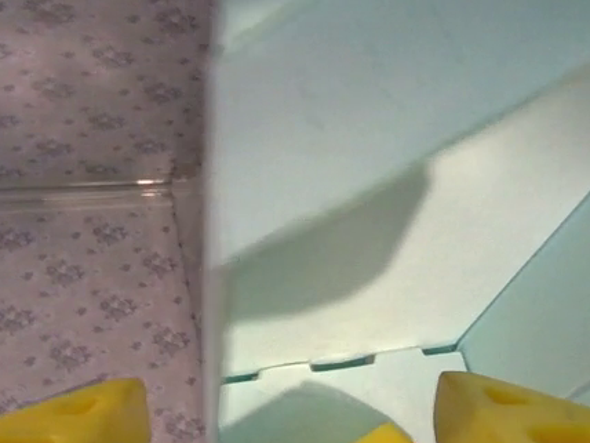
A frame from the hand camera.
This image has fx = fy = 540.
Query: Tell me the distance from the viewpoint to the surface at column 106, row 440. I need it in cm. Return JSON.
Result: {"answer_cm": 7.8}
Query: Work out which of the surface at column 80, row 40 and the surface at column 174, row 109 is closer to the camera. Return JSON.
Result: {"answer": "surface at column 80, row 40"}
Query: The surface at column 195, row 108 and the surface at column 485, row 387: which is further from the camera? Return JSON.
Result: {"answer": "surface at column 195, row 108"}
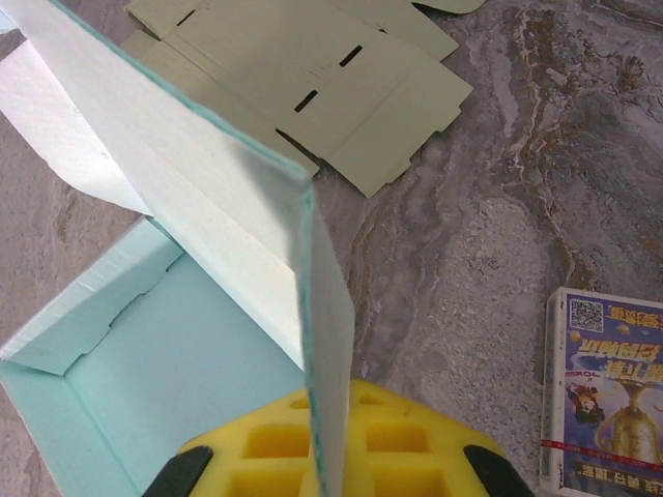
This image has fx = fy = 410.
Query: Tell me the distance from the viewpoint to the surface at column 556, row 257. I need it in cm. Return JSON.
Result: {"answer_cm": 21.5}
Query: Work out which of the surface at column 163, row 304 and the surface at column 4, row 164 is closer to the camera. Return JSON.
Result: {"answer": "surface at column 163, row 304"}
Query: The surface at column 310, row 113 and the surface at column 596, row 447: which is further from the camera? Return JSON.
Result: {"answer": "surface at column 310, row 113"}
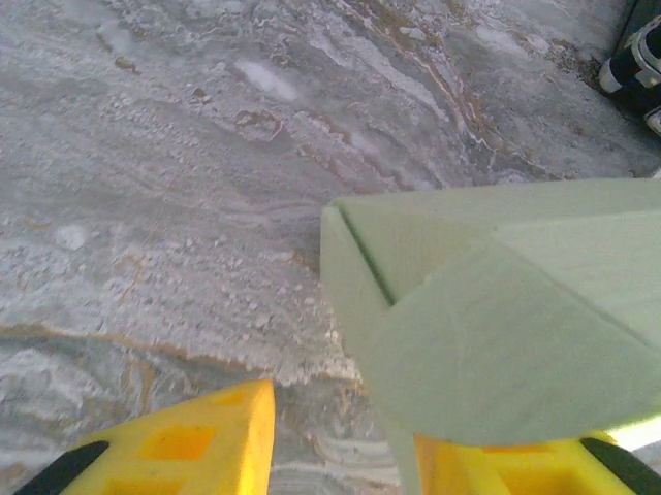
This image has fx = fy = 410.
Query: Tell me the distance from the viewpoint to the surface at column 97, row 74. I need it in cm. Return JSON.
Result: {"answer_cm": 17.8}
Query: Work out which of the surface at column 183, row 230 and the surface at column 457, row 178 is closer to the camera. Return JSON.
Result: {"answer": "surface at column 183, row 230"}
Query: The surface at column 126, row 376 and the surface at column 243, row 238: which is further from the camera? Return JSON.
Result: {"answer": "surface at column 243, row 238"}
